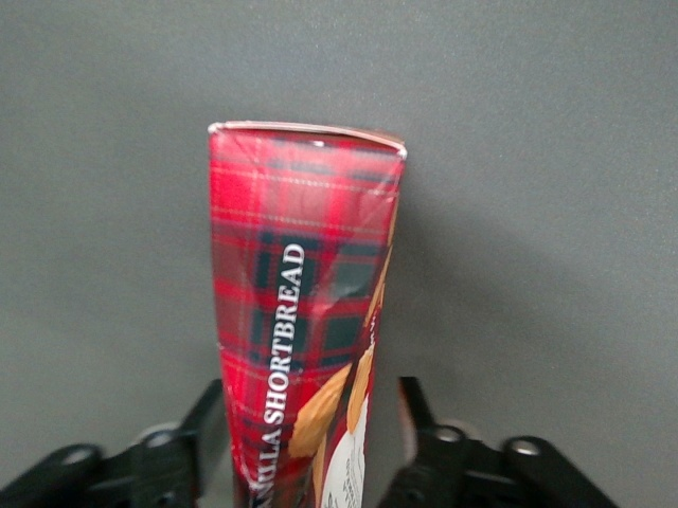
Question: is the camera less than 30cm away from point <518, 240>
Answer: Yep.

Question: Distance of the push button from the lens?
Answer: I can't tell, because I don't see any push button.

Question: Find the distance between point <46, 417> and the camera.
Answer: 22.4cm.

